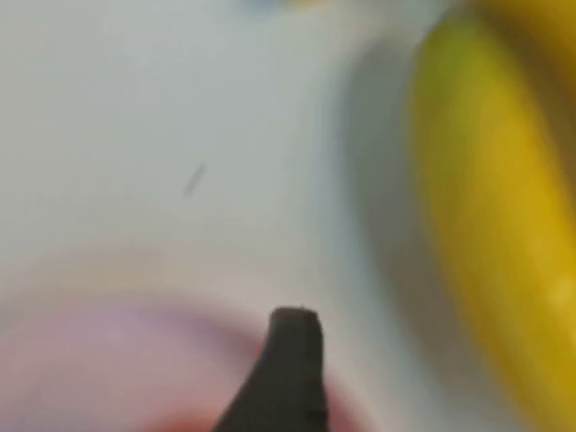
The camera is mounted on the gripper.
(1) Compute the depth difference, the point at (395, 173) minus the bananas @ (505, 246).
A) 5.2 centimeters
B) 3.5 centimeters
Solution: B
(2) Can you tell how far the point at (362, 118) is from the camera?
A) 26.3 centimeters
B) 52.3 centimeters
Solution: A
(3) From where this photo was taken, how far away is the point at (523, 15)?
A) 25.0 centimeters
B) 87.4 centimeters
C) 13.3 centimeters
D) 46.7 centimeters
Solution: A
